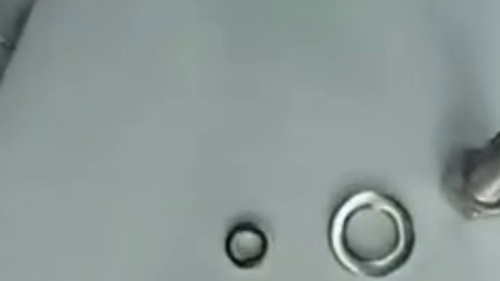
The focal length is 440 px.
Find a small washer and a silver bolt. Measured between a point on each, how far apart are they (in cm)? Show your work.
Small washer: pixel (382, 265), depth ≈ 17.3 cm
Silver bolt: pixel (484, 175), depth ≈ 15.7 cm
Offset across the image ≈ 5.1 cm
Depth offset = 17.3 - 15.7 = 1.6 cm
Straight-line distance = √(offset across the image² + depth offset²) = √(5.1² + 1.6²) = 5.3 cm
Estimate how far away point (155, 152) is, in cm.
18.7
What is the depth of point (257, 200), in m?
0.18
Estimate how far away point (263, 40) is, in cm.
20.3
